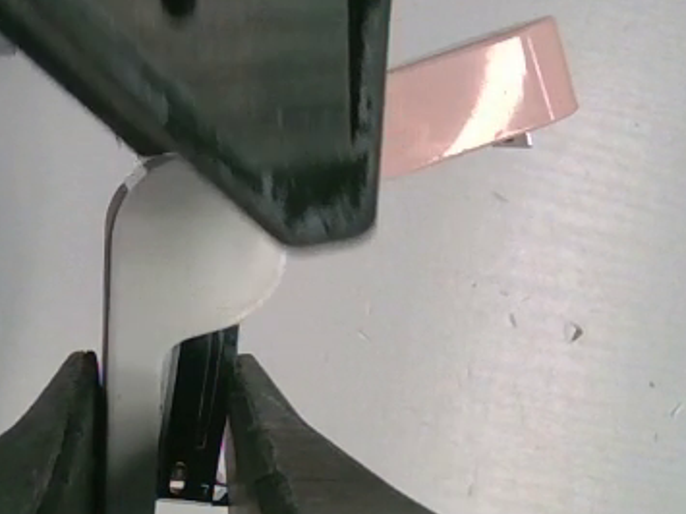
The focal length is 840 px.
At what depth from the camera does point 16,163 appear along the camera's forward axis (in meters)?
0.23

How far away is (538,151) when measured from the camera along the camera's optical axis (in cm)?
26.4

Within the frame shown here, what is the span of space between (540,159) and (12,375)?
0.17 metres

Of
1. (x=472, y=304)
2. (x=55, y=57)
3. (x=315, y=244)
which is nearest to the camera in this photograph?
(x=55, y=57)

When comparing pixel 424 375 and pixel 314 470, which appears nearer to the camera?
pixel 314 470

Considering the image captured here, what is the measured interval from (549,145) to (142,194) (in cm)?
17.7

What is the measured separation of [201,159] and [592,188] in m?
0.20

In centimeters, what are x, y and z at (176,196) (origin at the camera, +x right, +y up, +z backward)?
(-2.3, 0.8, -11.4)

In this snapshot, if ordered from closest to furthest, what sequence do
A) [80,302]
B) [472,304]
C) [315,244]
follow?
[315,244]
[80,302]
[472,304]

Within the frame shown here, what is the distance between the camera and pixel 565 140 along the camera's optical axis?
266mm

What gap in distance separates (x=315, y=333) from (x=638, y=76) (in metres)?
0.12

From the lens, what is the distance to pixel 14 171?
0.23 metres

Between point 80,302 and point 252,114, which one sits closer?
point 252,114

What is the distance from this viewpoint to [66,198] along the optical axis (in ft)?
0.77

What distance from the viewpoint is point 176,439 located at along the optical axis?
0.414 ft

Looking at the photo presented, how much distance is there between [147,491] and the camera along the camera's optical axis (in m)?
0.12

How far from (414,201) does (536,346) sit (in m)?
0.06

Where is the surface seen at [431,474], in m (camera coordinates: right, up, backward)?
(0.025, -0.064, -0.253)

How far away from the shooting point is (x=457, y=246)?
10.16 inches

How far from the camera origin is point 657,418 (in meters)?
0.27

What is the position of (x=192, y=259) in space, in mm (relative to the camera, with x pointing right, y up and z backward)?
(-21, 0, -116)

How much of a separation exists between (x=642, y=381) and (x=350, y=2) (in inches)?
8.10

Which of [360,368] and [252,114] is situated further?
[360,368]
